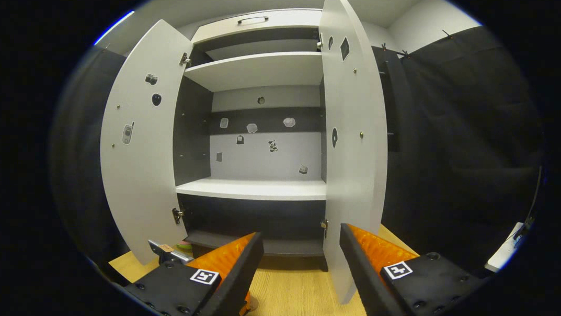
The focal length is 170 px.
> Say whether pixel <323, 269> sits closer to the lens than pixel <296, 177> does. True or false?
true
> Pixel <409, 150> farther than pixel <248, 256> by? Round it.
Pixel <409, 150> is farther by 65 centimetres.
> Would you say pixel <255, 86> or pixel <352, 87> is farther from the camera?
Pixel <255, 86> is further.
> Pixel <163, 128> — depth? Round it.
The depth is 40 centimetres.
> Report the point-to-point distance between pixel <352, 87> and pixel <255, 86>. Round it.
The distance is about 55 centimetres.
